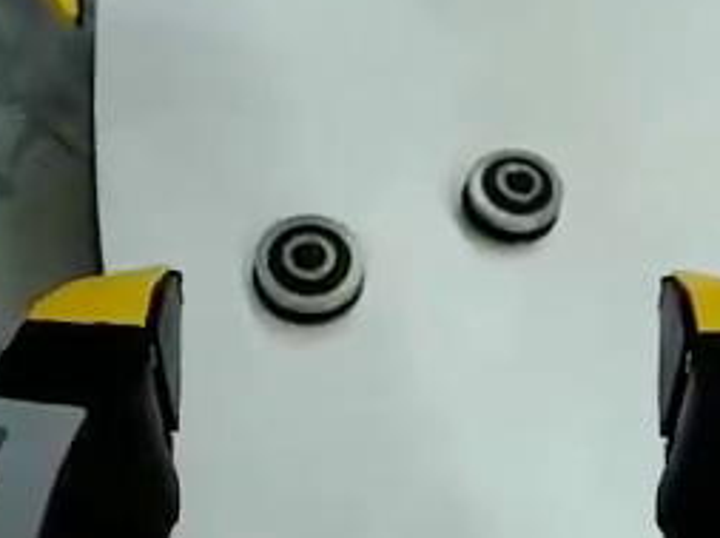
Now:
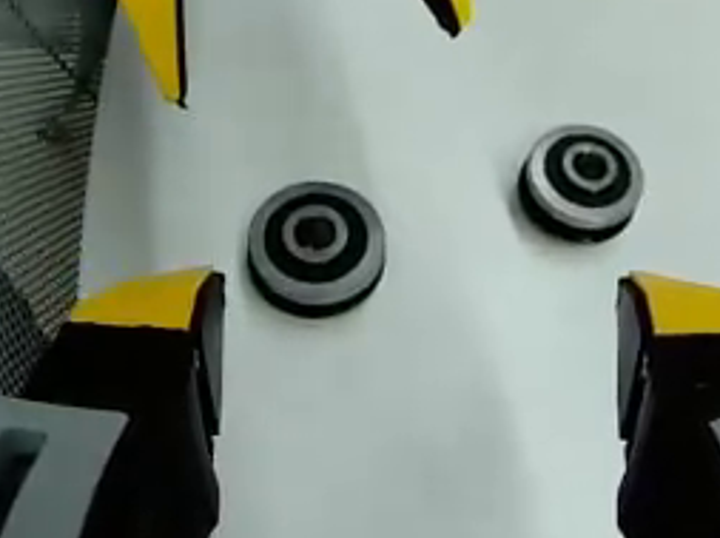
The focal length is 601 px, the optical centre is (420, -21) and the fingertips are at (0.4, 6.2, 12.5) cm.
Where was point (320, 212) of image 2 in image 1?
[311, 239]
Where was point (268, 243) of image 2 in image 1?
[272, 265]
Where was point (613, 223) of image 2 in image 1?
[541, 226]
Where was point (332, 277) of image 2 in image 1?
[324, 290]
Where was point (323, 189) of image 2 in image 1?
[311, 220]
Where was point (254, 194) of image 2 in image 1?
[254, 228]
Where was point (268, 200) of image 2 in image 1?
[268, 232]
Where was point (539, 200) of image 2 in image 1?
[479, 212]
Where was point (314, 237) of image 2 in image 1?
[308, 259]
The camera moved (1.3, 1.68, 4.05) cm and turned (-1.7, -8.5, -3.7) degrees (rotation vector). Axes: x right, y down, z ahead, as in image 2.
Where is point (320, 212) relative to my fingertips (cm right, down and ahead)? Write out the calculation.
Same point in image 1: (311, 239)
Lens distortion: too large to triangulate
Estimated depth ≈ 17.0 cm
Right of the camera ≈ -3.0 cm
Down from the camera ≈ 7.0 cm
Offset = (right, down, depth) - fingertips = (-3.0, 7.0, 17.0) - (0.4, 6.2, 12.5) = (-3.4, 0.8, 4.5) cm
Is that point where the fingertips would close? no
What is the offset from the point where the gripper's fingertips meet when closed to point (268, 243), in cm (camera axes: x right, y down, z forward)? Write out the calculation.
Same point in image 1: (272, 265)
Lens distortion: too large to triangulate
Estimated depth ≈ 16.3 cm
Right of the camera ≈ -4.5 cm
Down from the camera ≈ 7.9 cm
Offset = (right, down, depth) - fingertips = (-4.5, 7.9, 16.3) - (0.4, 6.2, 12.5) = (-4.9, 1.7, 3.8) cm
Is that point where the fingertips would close? no
